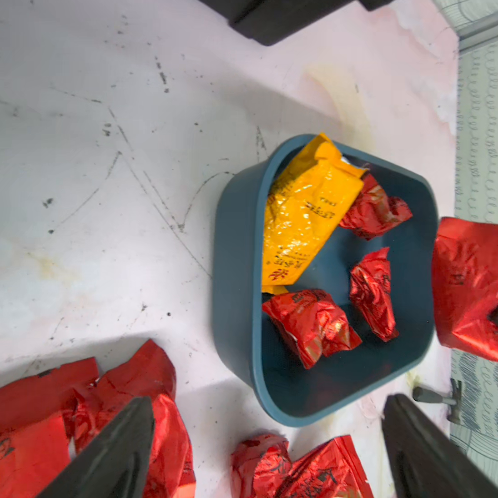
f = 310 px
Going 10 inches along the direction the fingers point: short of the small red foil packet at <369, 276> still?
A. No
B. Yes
A. No
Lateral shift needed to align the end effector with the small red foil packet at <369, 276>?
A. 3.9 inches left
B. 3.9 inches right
B. 3.9 inches right
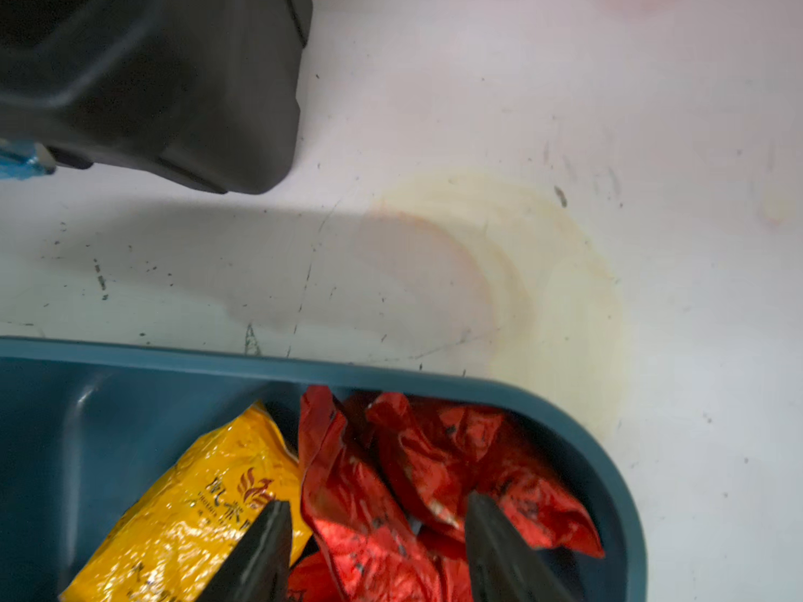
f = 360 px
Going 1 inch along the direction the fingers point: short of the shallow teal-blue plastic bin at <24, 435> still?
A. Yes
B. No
A. Yes
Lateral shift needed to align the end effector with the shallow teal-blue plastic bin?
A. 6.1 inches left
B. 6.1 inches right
A. 6.1 inches left
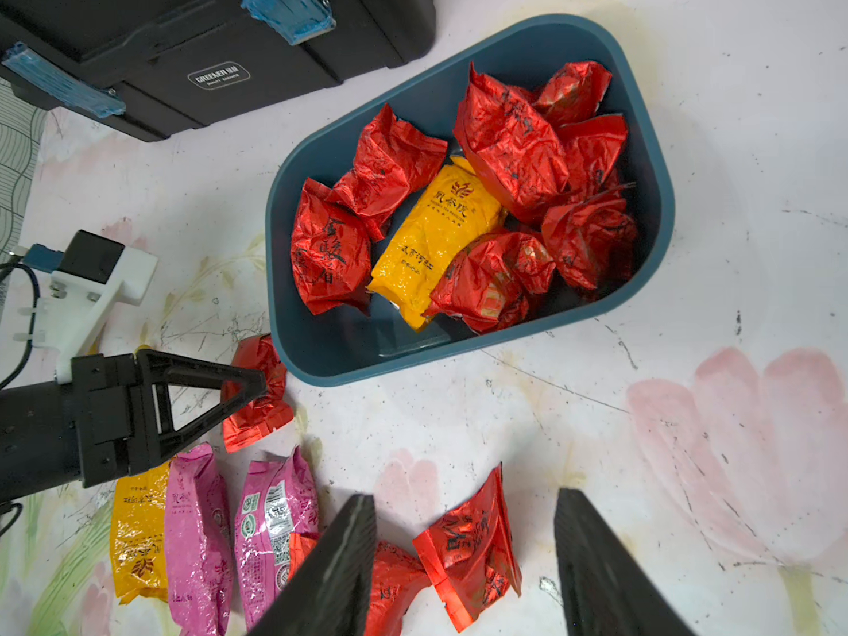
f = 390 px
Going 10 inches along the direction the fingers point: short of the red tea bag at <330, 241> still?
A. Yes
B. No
B. No
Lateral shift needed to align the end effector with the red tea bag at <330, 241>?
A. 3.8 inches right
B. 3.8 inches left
B. 3.8 inches left
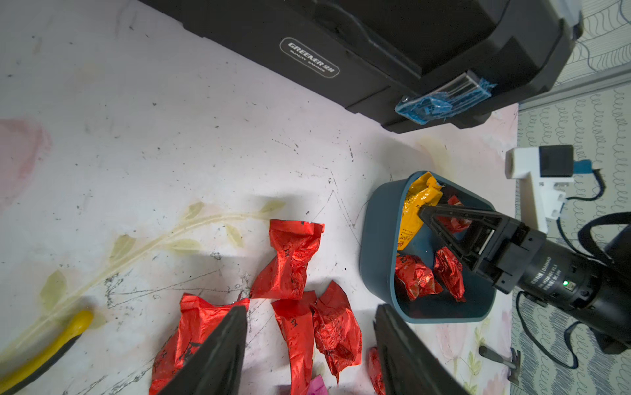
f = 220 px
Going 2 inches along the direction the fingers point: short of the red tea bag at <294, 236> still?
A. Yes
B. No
A. Yes
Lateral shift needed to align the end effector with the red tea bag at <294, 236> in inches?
0.6 inches left
